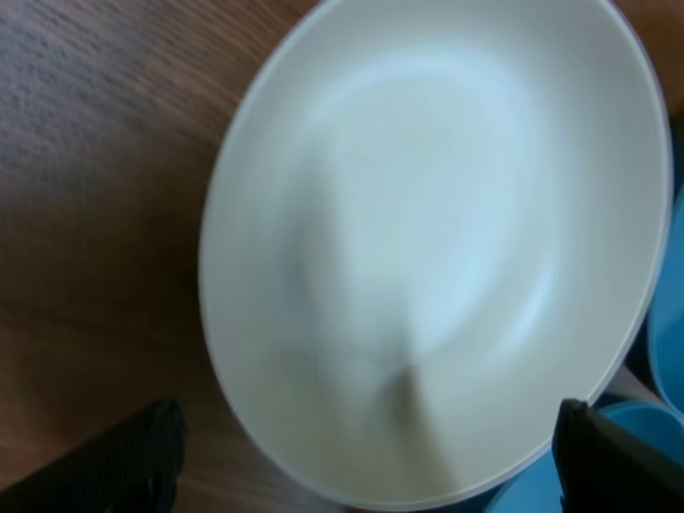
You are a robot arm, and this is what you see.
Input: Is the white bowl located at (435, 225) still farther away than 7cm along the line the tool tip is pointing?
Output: Yes.
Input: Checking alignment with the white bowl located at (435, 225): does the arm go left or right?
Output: It's right for the white bowl located at (435, 225).
